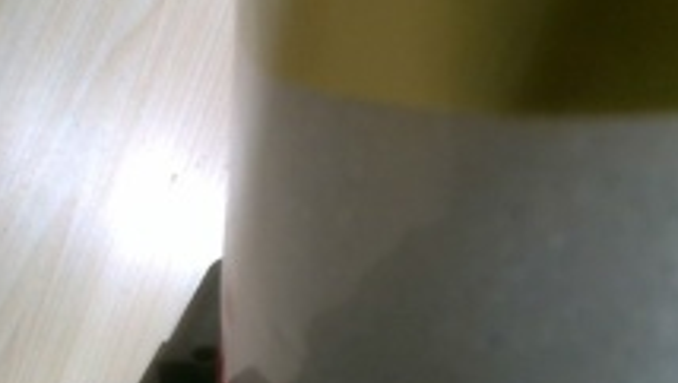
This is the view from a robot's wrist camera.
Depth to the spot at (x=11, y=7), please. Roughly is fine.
20cm.

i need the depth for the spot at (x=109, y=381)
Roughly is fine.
32cm.

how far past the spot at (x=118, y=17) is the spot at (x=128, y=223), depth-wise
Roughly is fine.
4cm.

